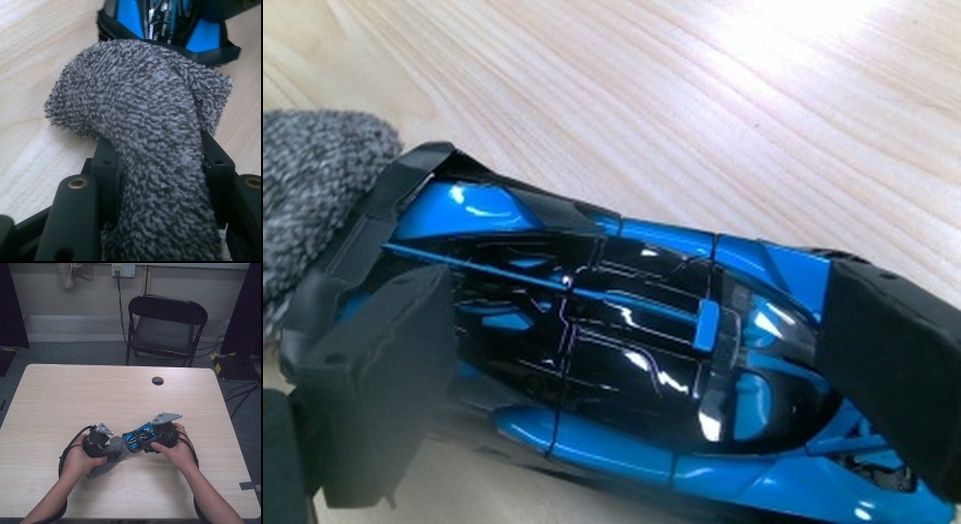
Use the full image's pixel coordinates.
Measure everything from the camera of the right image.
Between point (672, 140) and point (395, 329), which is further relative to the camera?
point (672, 140)

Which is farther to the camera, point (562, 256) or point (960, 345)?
point (562, 256)

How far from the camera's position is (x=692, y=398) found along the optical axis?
0.10 meters

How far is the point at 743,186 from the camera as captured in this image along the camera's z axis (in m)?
0.16

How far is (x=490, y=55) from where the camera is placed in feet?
0.66

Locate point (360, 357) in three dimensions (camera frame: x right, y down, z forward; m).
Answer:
(-0.033, 0.012, 0.060)

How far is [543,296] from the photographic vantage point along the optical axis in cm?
10.5

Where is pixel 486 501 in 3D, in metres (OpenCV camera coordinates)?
(-0.029, 0.056, 0.109)

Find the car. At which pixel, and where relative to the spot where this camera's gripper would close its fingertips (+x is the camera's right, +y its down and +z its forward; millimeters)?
(626, 350), offset (-2, 12, -13)

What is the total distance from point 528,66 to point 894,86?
0.15m

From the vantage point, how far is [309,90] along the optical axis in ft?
0.61

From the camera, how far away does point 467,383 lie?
9.2 cm

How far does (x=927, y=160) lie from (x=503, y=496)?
0.575 feet

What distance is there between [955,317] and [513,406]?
3.10 inches

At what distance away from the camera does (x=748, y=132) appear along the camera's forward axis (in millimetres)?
177

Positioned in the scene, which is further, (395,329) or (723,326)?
(723,326)

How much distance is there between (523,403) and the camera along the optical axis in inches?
3.86

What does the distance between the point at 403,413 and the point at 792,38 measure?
0.22 m
